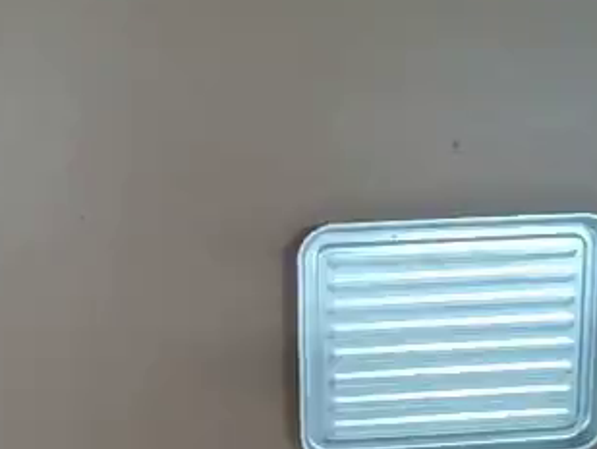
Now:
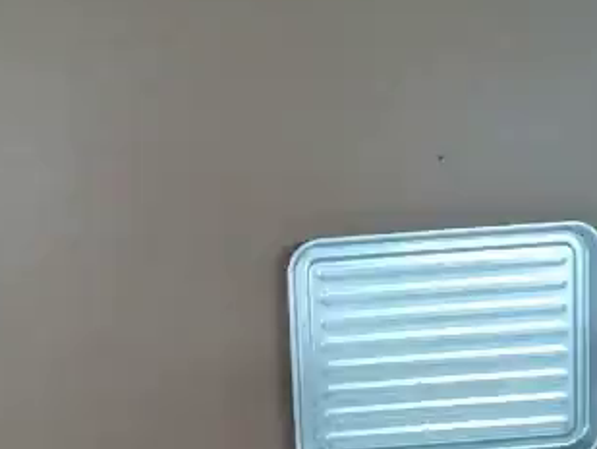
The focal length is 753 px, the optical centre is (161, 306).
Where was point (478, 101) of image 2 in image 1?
[495, 88]
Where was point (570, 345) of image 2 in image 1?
[577, 337]
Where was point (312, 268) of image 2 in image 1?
[322, 254]
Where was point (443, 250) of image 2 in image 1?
[454, 239]
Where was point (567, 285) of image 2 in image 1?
[575, 277]
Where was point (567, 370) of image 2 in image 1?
[571, 362]
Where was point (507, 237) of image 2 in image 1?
[518, 227]
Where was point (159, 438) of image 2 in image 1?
[160, 425]
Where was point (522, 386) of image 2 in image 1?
[527, 378]
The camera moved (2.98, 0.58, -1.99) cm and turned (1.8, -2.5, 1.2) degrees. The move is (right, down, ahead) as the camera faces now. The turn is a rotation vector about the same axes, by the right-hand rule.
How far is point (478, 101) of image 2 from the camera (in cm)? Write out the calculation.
Match in image 1: (495, 88)
Lens distortion: small
Without the rotation = (495, 88) rotated by (-1.8, 2.5, -1.2) degrees = (527, 102)
Disparity in x = 527 - 478 = 49 px
Pixels from centre = 527 - 161 = 366 px
Depth = (focal length * move right - pixels from centre * move ahead) / disparity = (753 * 2.98 - 366 * (-1.99)) / 49 = (2243.94 - (-728.34)) / 49 = 2972.28 / 49 = 60.7 cm
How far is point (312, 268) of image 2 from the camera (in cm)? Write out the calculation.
Match in image 1: (322, 254)
Lens distortion: small
Without the rotation = (322, 254) rotated by (-1.8, 2.5, -1.2) degrees = (355, 274)
Disparity in x = 355 - 312 = 43 px
Pixels from centre = 355 - 161 = 194 px
Depth = (focal length * move right - pixels from centre * move ahead) / disparity = (753 * 2.98 - 194 * (-1.99)) / 43 = (2243.94 - (-386.06)) / 43 = 2630 / 43 = 61.2 cm
